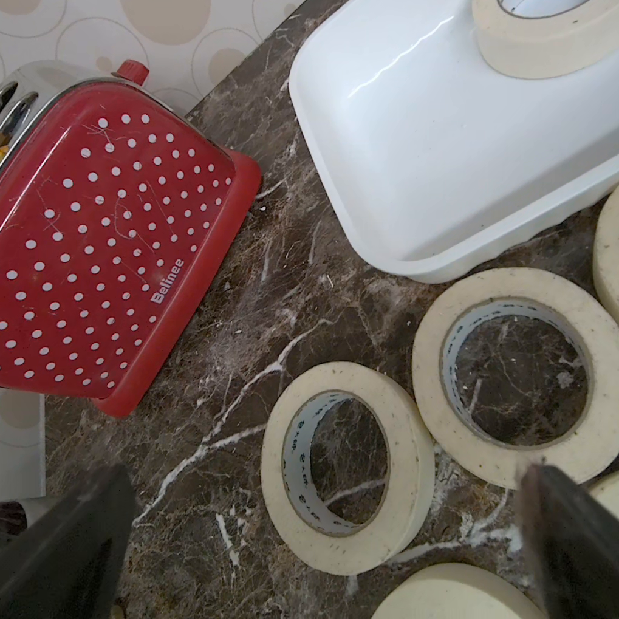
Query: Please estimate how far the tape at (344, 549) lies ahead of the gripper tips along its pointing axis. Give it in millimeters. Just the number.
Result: 81
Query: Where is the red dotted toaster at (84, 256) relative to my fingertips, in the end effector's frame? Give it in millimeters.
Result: 187 left, 57 down, 221 forward
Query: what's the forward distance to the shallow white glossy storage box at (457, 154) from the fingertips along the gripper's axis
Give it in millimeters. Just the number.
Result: 270
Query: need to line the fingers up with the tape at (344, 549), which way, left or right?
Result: right
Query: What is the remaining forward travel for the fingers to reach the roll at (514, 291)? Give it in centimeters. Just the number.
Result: 15
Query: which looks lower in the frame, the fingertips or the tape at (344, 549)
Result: The tape at (344, 549).
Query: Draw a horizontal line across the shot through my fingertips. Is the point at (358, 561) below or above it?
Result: Below.
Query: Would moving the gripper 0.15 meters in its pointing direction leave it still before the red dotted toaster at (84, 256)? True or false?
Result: True.
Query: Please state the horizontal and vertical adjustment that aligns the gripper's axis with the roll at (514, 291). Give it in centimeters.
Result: 11 right, 4 down
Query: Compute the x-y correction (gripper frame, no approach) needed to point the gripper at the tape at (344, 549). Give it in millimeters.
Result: 11 right, 170 down
